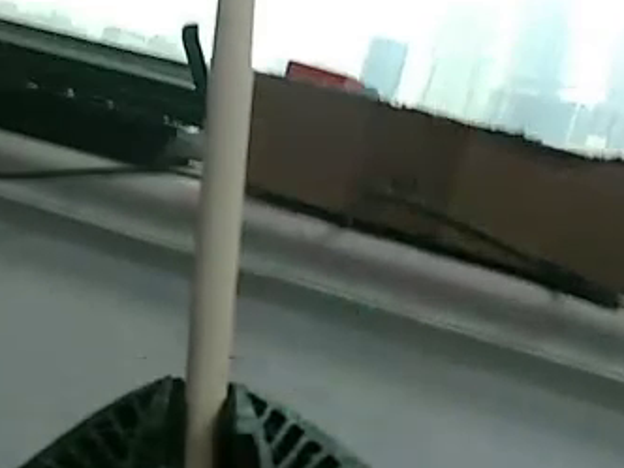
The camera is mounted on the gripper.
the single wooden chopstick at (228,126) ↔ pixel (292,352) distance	26 centimeters.
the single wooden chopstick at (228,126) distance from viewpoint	13 centimeters.
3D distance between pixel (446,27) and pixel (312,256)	39 centimeters.
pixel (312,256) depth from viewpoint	33 centimeters.
